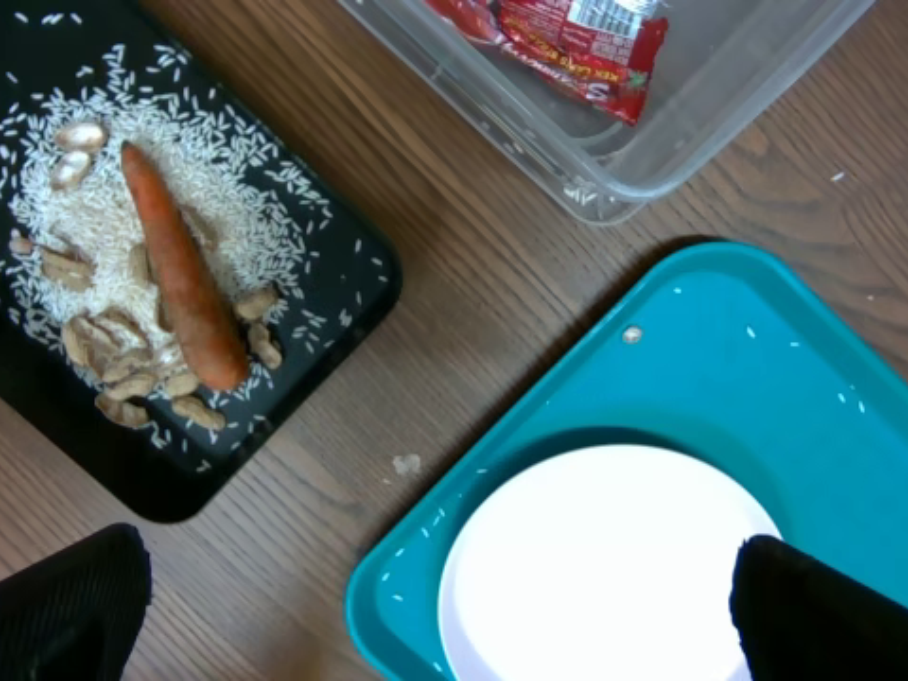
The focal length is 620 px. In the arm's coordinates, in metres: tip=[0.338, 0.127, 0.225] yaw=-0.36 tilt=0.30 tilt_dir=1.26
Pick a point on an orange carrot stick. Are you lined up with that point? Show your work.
Orange carrot stick: at (199, 314)
Where the gripper would land: (449, 339)
Offset right in the picture ≈ -0.122 m
Offset up in the picture ≈ 0.014 m
Picture right, in the arm's axes = (cos(yaw), sin(yaw)) = (cos(-0.36), sin(-0.36)) = (0.936, -0.352)
Picture up, in the arm's axes = (-sin(yaw), cos(yaw)) = (0.352, 0.936)
Move = offset right × picture right + offset up × picture up = -0.122 × (0.936, -0.352) + 0.014 × (0.352, 0.936) = (-0.109, 0.056) m
Target = tip + move = (0.338, 0.127) + (-0.109, 0.056) = (0.229, 0.183) m
Distance to move = √((-0.109)² + 0.056²) = 0.123 m
Lined up (within 0.02 m)? 0.123 ≥ 0.02, so no
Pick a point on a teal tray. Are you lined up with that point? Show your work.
Teal tray: at (750, 386)
Where the gripper would land: (449, 339)
Offset right in the picture ≈ 0.157 m
Offset up in the picture ≈ -0.021 m
Picture right, in the arm's axes = (cos(yaw), sin(yaw)) = (cos(-0.36), sin(-0.36)) = (0.936, -0.352)
Picture up, in the arm's axes = (-sin(yaw), cos(yaw)) = (0.352, 0.936)
Move = offset right × picture right + offset up × picture up = 0.157 × (0.936, -0.352) + (-0.021) × (0.352, 0.936) = (0.140, -0.075) m
Target = tip + move = (0.338, 0.127) + (0.140, -0.075) = (0.478, 0.052) m
Distance to move = √(0.140² + (-0.075)²) = 0.159 m
Lined up (within 0.02 m)? 0.159 ≥ 0.02, so no
